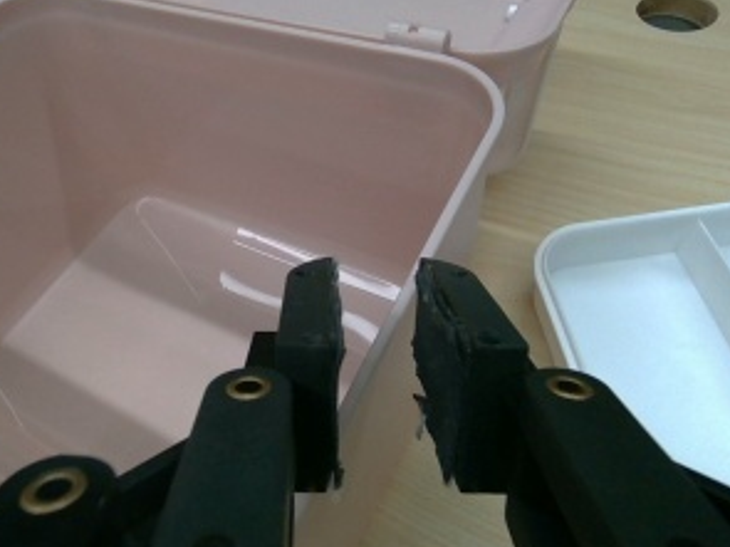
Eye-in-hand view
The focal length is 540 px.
1. Measured from the camera, is the point at (543,327) farther than the point at (95,251)? (yes/no)
no
2. Measured from the camera, is the point at (384,342) farther than the point at (194,112)? (yes/no)
no
3. Measured from the camera, is the point at (285,28) farther than the point at (634,85)? (yes/no)
no
4. Please verify whether the lens is less than 5 inches from the point at (721,122). (yes/no)
no
